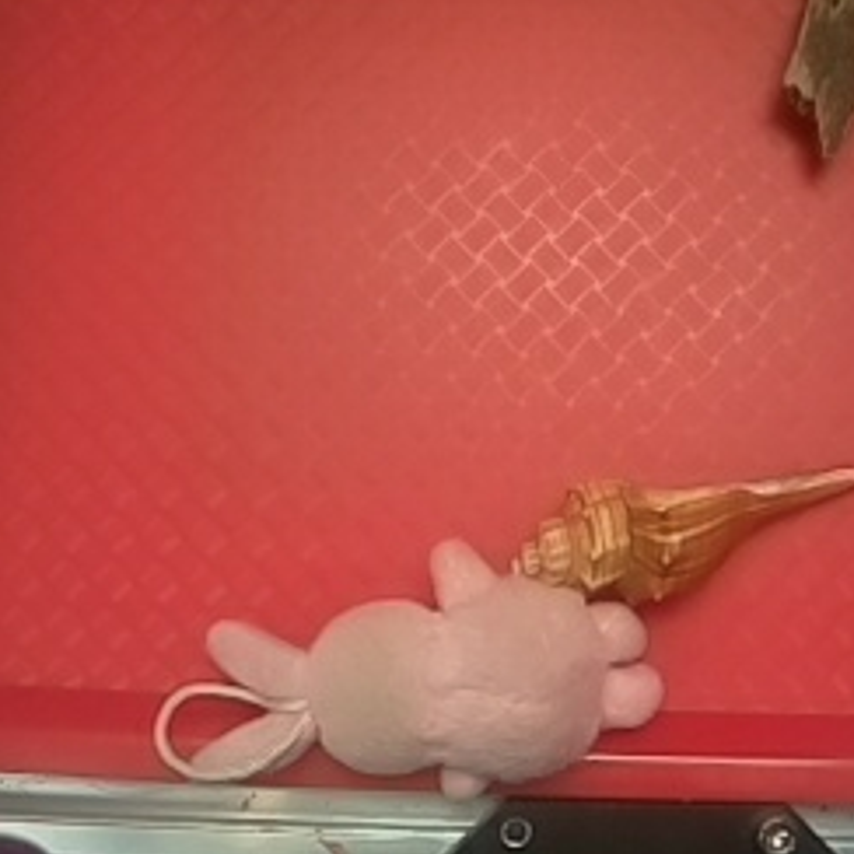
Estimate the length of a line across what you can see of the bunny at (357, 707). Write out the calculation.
Physical size ≈ 11.0 cm
Opposite edges: (180, 771), (631, 609)
Apparent size = √((631 - 180)² + (771 - 609)²) = 479 px
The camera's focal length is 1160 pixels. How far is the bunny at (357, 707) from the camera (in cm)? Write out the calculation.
Depth = focal length · physical size / apparent size = 1160 · 11.0 / 479 = 26.6 cm
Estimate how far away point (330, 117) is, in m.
0.291
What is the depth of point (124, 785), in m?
0.277
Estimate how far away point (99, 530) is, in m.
0.285
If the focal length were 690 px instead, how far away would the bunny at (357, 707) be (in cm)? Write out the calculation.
Depth = focal length · physical size / apparent size = 690 · 11.0 / 479 = 15.8 cm
